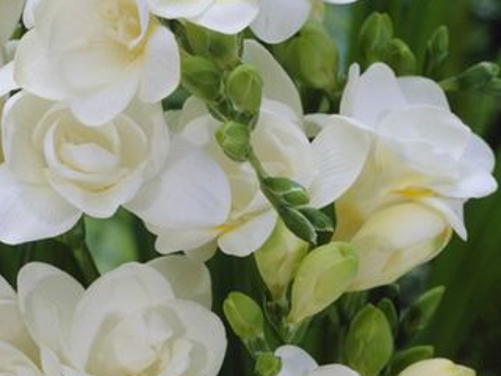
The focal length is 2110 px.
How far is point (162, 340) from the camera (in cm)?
54.7
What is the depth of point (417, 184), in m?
0.558
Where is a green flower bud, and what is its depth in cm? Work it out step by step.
Location: (321, 279)
Endpoints: (288, 321), (348, 243)
Apparent size = √((348 - 288)² + (321 - 243)²) = 98 px
Real size ≈ 2.5 cm
Depth = focal length × real size / apparent size = 2110 × 2.5 / 98 = 53.8 cm
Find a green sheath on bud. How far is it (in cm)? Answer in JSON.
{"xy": [368, 343], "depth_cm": 56.6}
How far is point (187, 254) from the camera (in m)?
0.561
